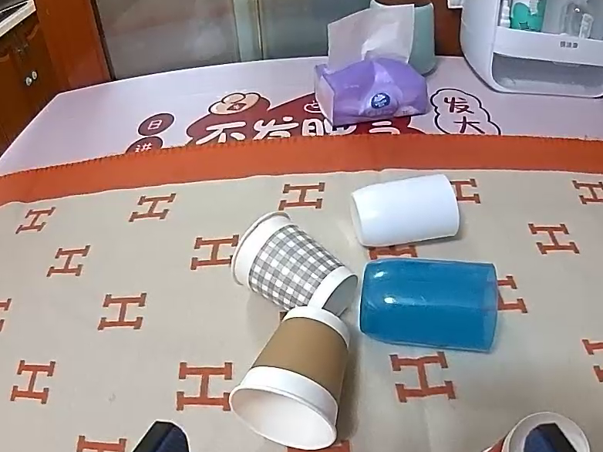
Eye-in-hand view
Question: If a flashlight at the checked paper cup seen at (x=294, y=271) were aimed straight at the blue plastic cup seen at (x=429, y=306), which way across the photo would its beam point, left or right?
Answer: right

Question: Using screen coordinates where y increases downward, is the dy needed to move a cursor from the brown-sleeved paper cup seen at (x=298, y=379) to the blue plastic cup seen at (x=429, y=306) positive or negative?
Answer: negative

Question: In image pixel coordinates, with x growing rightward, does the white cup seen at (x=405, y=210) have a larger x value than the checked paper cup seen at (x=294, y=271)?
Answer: yes

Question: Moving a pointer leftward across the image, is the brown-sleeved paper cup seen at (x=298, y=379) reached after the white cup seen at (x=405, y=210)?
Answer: yes

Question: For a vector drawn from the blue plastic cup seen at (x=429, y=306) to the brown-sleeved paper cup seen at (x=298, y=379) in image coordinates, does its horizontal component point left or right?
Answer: left

